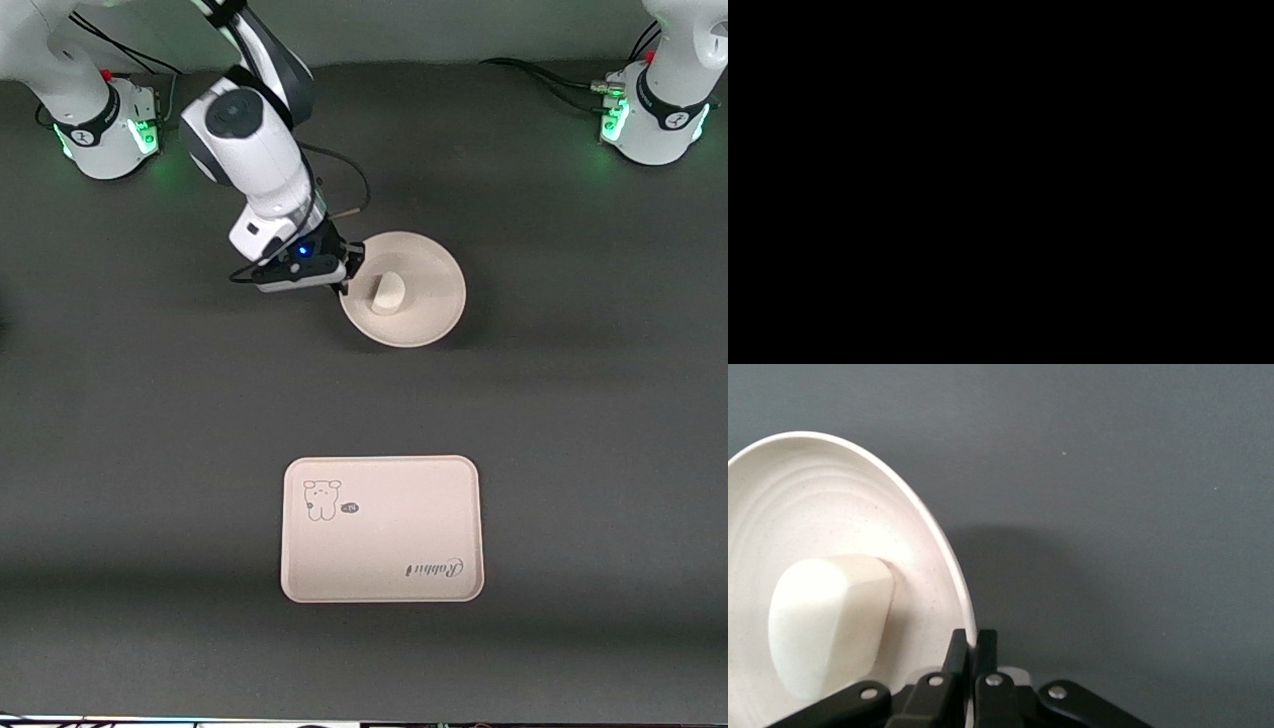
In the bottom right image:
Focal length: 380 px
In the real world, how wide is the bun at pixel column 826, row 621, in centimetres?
5.1 centimetres
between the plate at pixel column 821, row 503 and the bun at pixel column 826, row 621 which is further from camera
the plate
